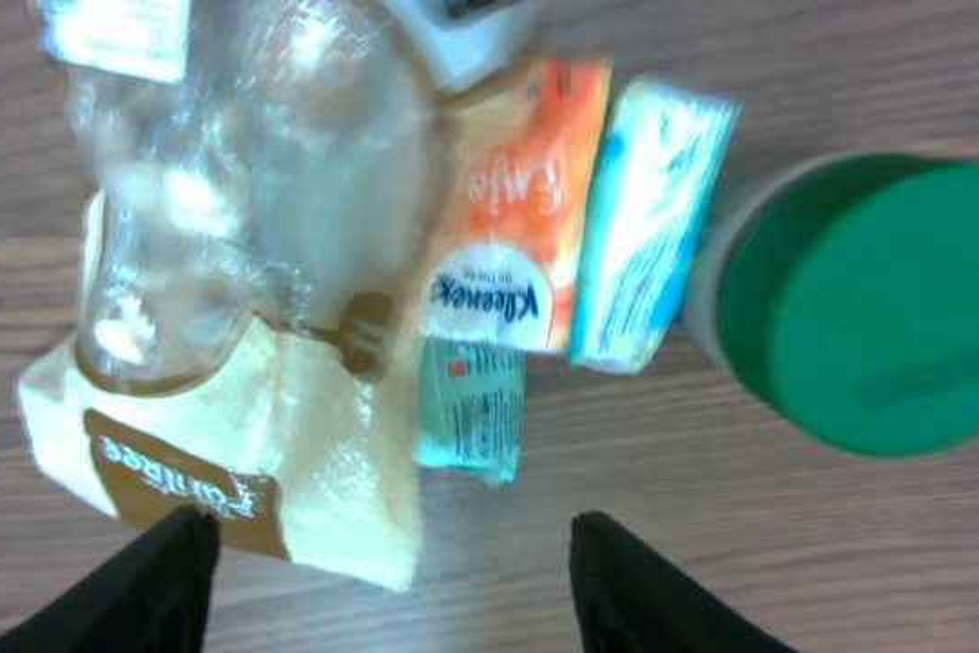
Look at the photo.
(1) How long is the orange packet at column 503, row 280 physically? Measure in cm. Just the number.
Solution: 7.2
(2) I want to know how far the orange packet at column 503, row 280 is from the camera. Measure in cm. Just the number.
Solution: 15.5
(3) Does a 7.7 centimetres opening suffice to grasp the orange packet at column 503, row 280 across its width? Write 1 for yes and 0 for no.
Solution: 1
